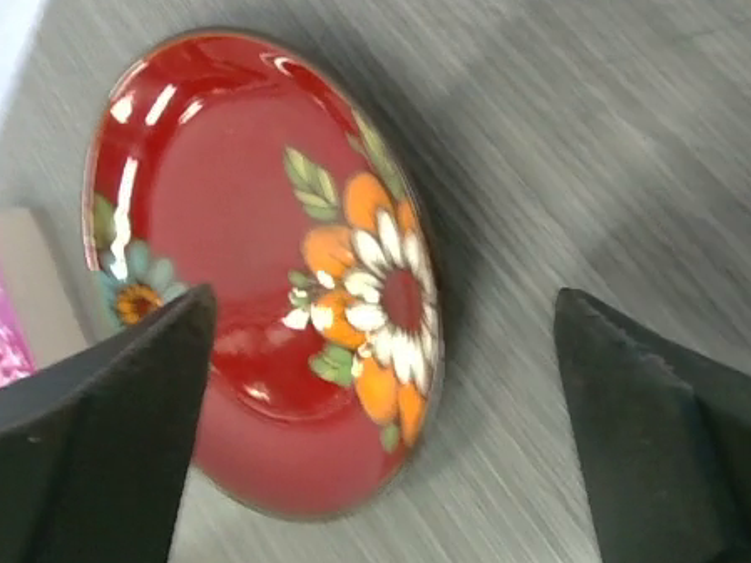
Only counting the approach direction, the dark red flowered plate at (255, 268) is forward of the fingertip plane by 4.6 centimeters.
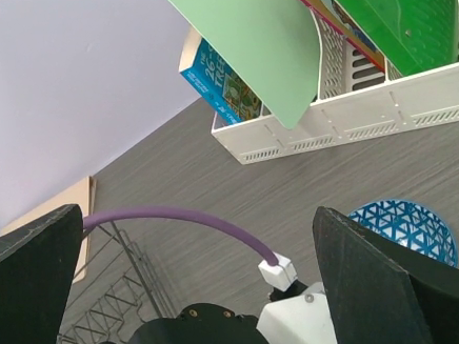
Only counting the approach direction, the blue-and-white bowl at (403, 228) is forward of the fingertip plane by 14.2 centimeters.
